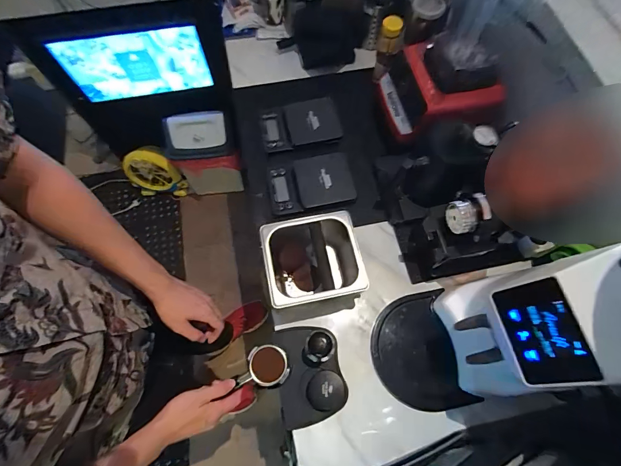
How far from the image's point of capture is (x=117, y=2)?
3.071 feet

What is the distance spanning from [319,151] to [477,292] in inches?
17.67

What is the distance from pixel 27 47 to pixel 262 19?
0.72 metres

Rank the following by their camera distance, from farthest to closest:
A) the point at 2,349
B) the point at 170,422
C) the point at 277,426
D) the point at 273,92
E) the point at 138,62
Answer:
the point at 277,426, the point at 138,62, the point at 273,92, the point at 170,422, the point at 2,349

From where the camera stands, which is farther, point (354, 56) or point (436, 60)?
point (354, 56)

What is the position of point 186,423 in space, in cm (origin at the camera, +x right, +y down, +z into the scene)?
(-20.1, 30.9, 53.7)

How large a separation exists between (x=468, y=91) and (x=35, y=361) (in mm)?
783

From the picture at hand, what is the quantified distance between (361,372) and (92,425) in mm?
439

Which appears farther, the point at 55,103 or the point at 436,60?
the point at 55,103

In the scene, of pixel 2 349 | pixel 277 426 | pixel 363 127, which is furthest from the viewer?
pixel 277 426

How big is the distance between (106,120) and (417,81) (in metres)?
1.19

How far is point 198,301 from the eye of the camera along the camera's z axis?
1.908 feet

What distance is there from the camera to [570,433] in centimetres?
49.9

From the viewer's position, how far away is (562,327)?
368 mm

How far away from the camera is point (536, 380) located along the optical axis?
392mm

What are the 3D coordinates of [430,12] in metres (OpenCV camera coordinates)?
(0.252, -0.463, 0.697)

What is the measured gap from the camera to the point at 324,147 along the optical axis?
79.2 centimetres

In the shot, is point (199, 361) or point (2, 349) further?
point (199, 361)

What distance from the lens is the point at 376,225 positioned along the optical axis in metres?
0.75

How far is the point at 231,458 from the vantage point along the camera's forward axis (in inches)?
47.52

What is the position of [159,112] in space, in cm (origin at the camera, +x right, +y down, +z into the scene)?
(-60.9, -48.8, 133.6)

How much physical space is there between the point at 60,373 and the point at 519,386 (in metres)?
0.67

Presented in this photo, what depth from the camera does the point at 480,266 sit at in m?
0.68
